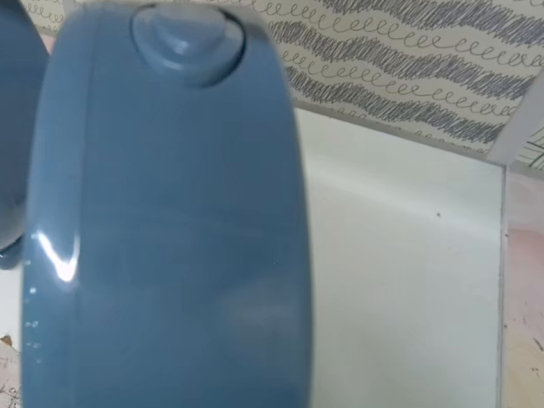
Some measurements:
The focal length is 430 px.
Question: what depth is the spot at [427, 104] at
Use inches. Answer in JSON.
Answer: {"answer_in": 21.6}

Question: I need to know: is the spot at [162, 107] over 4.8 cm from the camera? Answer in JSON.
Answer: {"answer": true}

